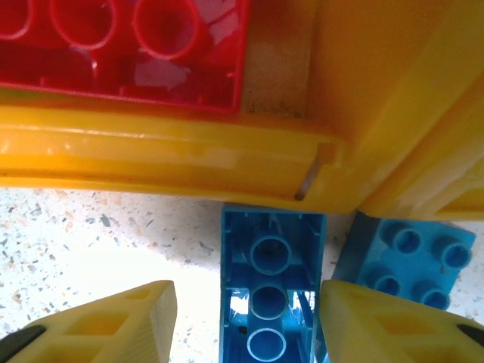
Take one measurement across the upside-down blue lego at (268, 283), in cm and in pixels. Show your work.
Physical size ≈ 3.0 cm
Endpoints: (220, 283), (318, 285)
Size in pixels = √((318 − 220)² + (285 − 283)²) = 98 px
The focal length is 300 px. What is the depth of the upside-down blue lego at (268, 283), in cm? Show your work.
Depth = focal length × physical size ÷ size in pixels = 300 × 3.0 ÷ 98 = 9.2 cm
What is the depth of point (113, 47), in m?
0.06
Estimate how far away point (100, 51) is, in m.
0.06
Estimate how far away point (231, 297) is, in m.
0.10
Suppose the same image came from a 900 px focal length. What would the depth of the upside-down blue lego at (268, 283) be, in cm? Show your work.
Depth = focal length × physical size ÷ size in pixels = 900 × 3.0 ÷ 98 = 27.6 cm
